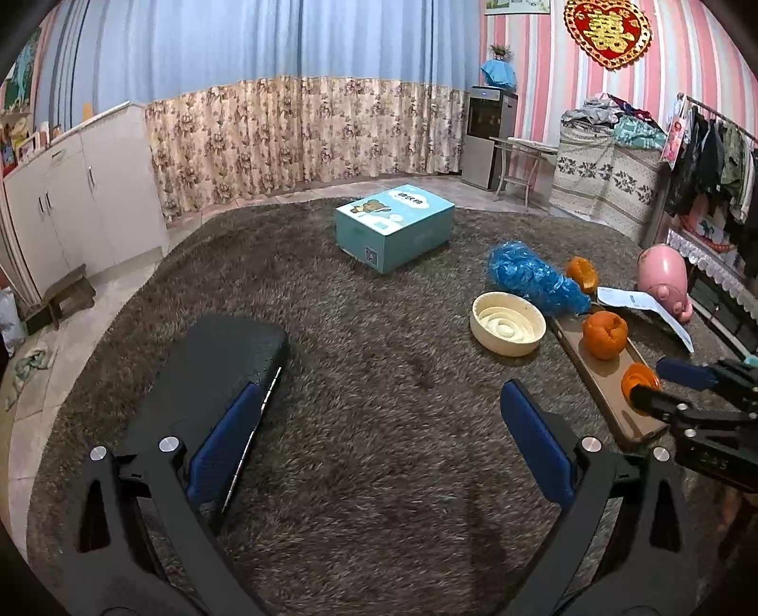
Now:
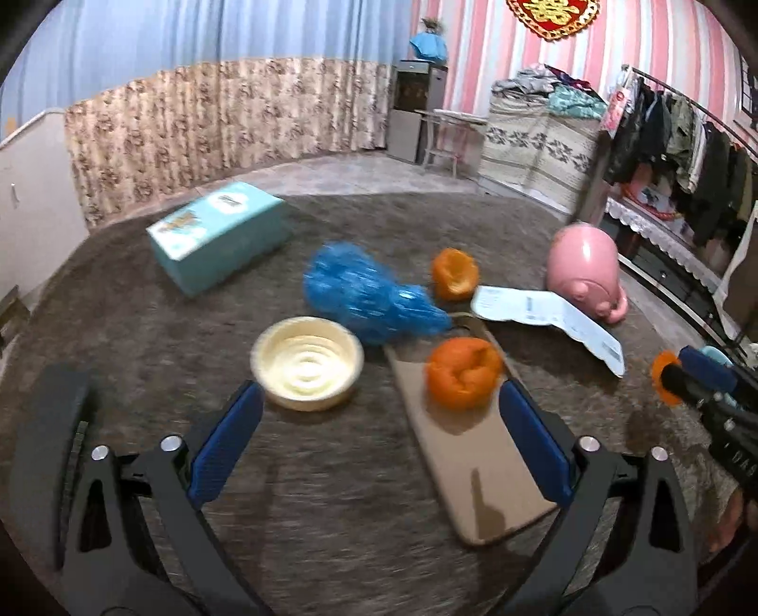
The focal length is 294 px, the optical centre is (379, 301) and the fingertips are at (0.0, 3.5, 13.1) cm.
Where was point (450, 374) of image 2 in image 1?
[604, 330]
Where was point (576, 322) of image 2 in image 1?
[663, 313]
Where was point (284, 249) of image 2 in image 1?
[449, 246]
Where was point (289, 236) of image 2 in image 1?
[451, 236]
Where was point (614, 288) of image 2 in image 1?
[684, 296]
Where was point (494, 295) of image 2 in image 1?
[608, 292]
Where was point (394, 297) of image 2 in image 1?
[561, 281]
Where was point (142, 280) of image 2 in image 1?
[316, 254]
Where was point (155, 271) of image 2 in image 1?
[329, 248]
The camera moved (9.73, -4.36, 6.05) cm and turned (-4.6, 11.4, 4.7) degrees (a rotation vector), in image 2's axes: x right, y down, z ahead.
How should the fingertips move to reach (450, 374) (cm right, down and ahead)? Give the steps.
Same point in image 1: (604, 330)
Lens distortion: noticeable, but triangulation still works here
With the camera's turn undone = (604, 330) rotated by (4.6, -11.4, -4.7) degrees = (523, 290)
Disparity in y = 290 − 374 = -84 px
Pixels from centre = 290 − 301 = -11 px
Depth = (focal length × move down − pixels from centre × move ahead) ÷ disparity = (294 × (-4.36) − (-11) × 6.05) ÷ (-84) = (-1281.84 − (-66.55)) ÷ (-84) = -1215.29 ÷ (-84) = 14.5 cm
Right of the camera ≈ 3.7 cm
Down from the camera ≈ 3.7 cm
From the fingertips = (right, down, depth) − fingertips = (3.7, 3.7, 14.5) − (0.0, 3.5, 13.1) = (3.7, 0.2, 1.4) cm
Between the fingers? maybe
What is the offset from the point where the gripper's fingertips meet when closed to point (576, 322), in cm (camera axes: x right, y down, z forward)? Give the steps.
Same point in image 1: (663, 313)
Lens distortion: too large to triangulate
Depth by eye ≈ 17.8 cm
Right of the camera ≈ 14.4 cm
Down from the camera ≈ 1.5 cm
From the fingertips = (right, down, depth) − fingertips = (14.4, 1.5, 17.8) − (0.0, 3.5, 13.1) = (14.4, -2.0, 4.7) cm
Between the fingers? no
